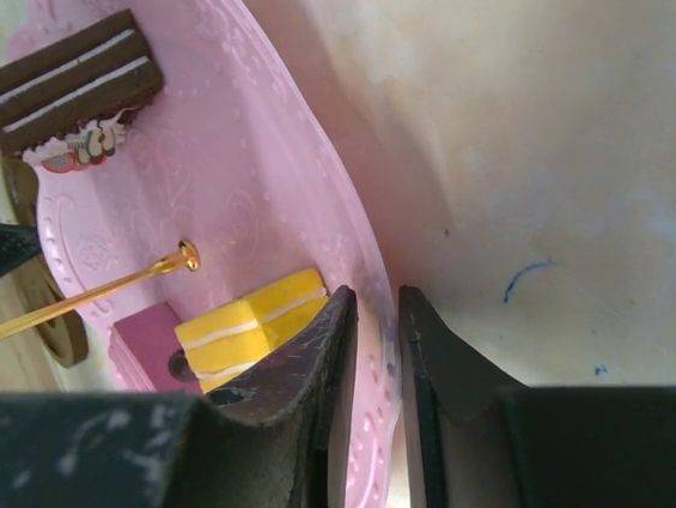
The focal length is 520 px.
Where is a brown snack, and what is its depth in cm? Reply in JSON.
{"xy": [89, 77], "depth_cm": 18.7}
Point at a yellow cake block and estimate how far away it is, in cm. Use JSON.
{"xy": [226, 339], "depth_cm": 16.8}
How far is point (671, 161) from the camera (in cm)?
9.6
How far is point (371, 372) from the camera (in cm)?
15.8
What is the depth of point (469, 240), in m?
0.13
